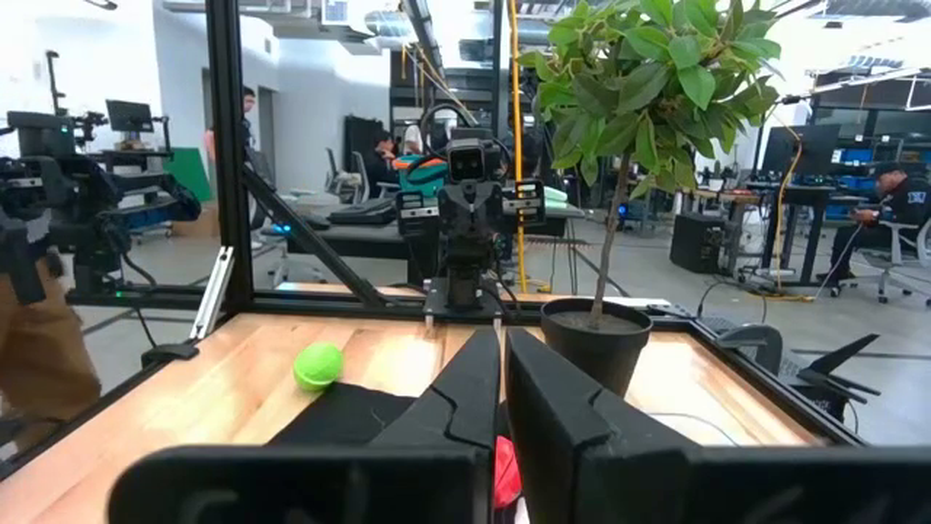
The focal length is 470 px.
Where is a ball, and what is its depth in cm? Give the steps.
Pixel: (317, 363)
Opposite edges: (318, 342), (318, 390)
Span in pixels = 390 - 342 = 48 px
Physical span: about 5.4 cm
Depth = focal length * physical span / span in pixels = 470 * 5.4 / 48 = 52.9 cm
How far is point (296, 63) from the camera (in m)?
4.671
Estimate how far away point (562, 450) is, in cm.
6.6
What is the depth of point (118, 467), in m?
0.385
